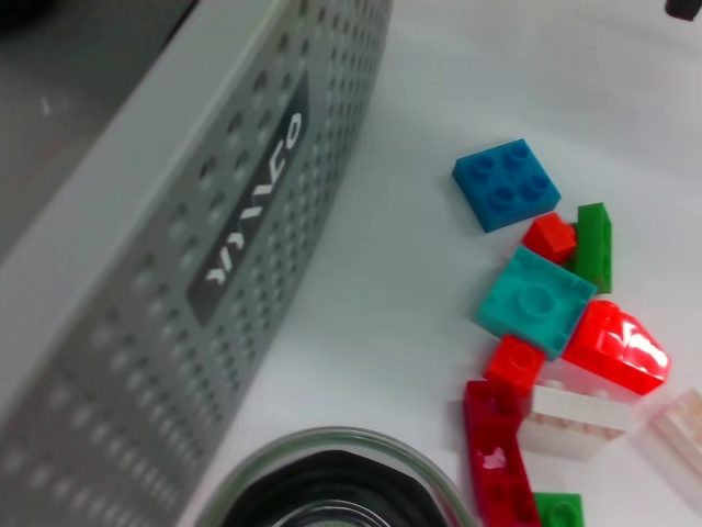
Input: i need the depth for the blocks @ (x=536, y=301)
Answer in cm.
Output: 23.8 centimetres.
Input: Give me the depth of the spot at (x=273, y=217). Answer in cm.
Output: 16.1 centimetres.
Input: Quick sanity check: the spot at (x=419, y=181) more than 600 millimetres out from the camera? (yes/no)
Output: No.
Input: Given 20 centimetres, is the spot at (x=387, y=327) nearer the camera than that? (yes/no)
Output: No.
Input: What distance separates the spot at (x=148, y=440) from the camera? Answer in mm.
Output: 135 millimetres.
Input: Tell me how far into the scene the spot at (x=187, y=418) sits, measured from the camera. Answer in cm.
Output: 15.4 centimetres.
